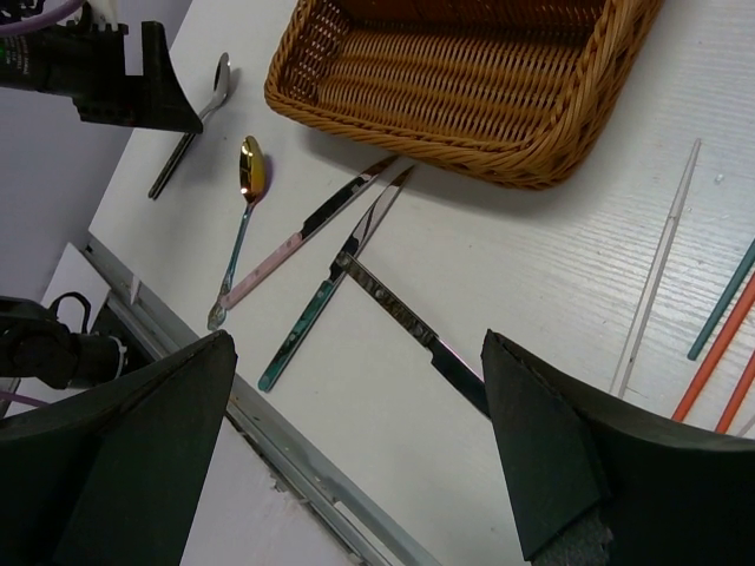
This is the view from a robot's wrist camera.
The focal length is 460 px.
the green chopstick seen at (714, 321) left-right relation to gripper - right
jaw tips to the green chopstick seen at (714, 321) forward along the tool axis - 60 mm
